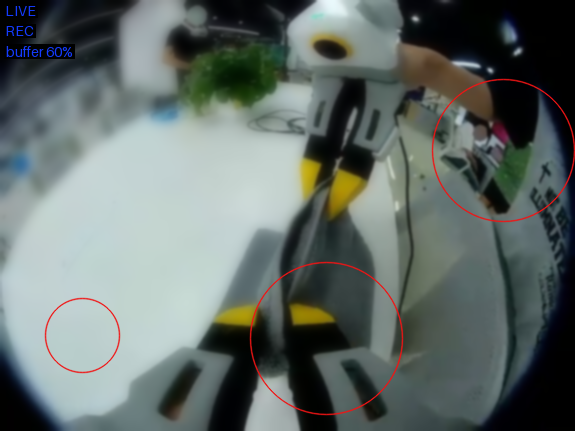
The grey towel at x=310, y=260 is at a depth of 135 millimeters.
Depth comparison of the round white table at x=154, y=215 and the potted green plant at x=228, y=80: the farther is the potted green plant.
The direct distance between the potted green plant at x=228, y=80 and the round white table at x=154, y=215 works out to 493 millimeters.
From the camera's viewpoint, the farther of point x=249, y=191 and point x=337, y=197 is point x=249, y=191.
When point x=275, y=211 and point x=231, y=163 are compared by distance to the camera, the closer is point x=275, y=211.
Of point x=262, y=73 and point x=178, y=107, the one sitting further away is point x=178, y=107.
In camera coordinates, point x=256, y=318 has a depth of 88 millimeters.
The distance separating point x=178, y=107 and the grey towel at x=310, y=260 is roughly 829 millimeters.
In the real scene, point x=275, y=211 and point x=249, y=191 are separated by 71 millimeters, point to point.
